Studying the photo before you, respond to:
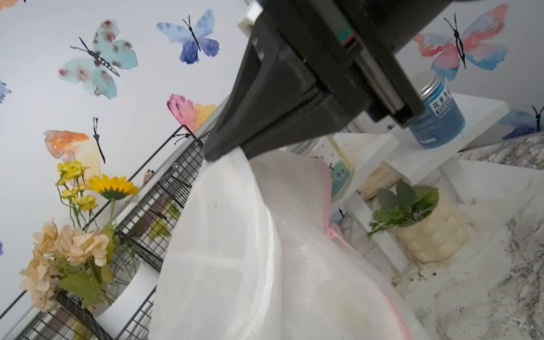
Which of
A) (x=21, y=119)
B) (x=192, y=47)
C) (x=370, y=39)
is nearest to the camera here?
(x=370, y=39)

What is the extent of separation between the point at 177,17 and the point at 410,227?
23.31 inches

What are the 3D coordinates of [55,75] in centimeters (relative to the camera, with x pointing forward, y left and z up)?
(50.2, 37.9, 15.5)

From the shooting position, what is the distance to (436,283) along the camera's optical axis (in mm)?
485

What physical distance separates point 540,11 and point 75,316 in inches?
31.63

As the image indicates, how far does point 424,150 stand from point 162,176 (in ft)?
1.42

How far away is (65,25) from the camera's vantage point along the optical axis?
0.52 metres

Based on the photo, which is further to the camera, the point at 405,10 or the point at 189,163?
the point at 189,163

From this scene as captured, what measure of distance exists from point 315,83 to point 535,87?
65.2 centimetres

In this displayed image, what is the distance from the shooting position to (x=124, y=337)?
1.165 feet

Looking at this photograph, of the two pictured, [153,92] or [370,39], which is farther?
[153,92]

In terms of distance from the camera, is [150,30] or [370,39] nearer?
[370,39]

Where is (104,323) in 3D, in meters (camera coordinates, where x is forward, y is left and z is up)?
(0.357, 0.211, -0.181)

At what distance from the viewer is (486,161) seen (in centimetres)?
60.0

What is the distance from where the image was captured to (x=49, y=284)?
320 millimetres

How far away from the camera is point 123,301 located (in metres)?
0.36

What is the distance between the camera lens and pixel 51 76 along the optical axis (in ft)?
1.64

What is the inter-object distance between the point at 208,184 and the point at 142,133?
0.47 metres

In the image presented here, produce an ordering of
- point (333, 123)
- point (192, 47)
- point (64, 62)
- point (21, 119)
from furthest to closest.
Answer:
point (192, 47) > point (64, 62) > point (21, 119) > point (333, 123)

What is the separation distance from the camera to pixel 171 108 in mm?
612

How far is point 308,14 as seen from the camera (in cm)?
11.2

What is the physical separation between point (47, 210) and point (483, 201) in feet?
2.37

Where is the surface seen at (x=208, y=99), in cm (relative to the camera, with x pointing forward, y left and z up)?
(66.0, 14.1, 14.3)
